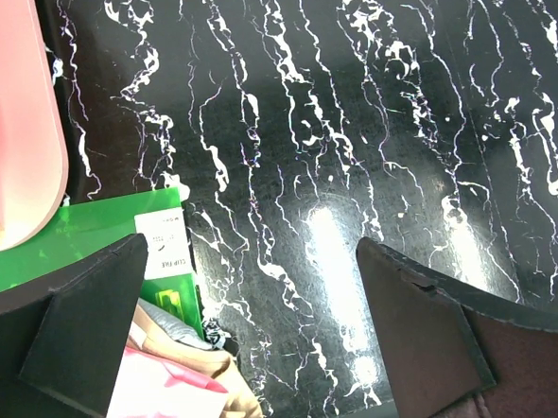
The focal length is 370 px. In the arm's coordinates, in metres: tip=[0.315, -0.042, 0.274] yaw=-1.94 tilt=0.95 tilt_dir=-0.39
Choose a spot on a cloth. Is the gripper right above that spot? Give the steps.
Cloth: at (147, 337)
Where the gripper would land: (245, 231)
Gap right in the picture ≈ -0.092 m
Gap up in the picture ≈ -0.100 m
Picture right, in the arm's axes = (cos(yaw), sin(yaw)) = (cos(-1.94), sin(-1.94)) = (-0.361, -0.933)
Picture up, in the arm's axes = (-sin(yaw), cos(yaw)) = (0.933, -0.361)
Move = gap right × picture right + gap up × picture up = -0.092 × (-0.361, -0.933) + (-0.100) × (0.933, -0.361) = (-0.060, 0.122) m
New position = tip + move = (0.315, -0.042) + (-0.060, 0.122) = (0.255, 0.080) m
Distance to move = √((-0.060)² + 0.122²) = 0.136 m
Lined up (within 0.02 m)? 0.136 ≥ 0.02, so no
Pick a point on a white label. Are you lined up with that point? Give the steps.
White label: at (164, 229)
Where the gripper would land: (245, 231)
Gap right in the picture ≈ -0.087 m
Gap up in the picture ≈ 0.002 m
Picture right, in the arm's axes = (cos(yaw), sin(yaw)) = (cos(-1.94), sin(-1.94)) = (-0.361, -0.933)
Picture up, in the arm's axes = (-sin(yaw), cos(yaw)) = (0.933, -0.361)
Move = gap right × picture right + gap up × picture up = -0.087 × (-0.361, -0.933) + 0.002 × (0.933, -0.361) = (0.033, 0.080) m
New position = tip + move = (0.315, -0.042) + (0.033, 0.080) = (0.348, 0.038) m
Distance to move = √(0.033² + 0.080²) = 0.087 m
Lined up (within 0.02 m)? 0.087 ≥ 0.02, so no
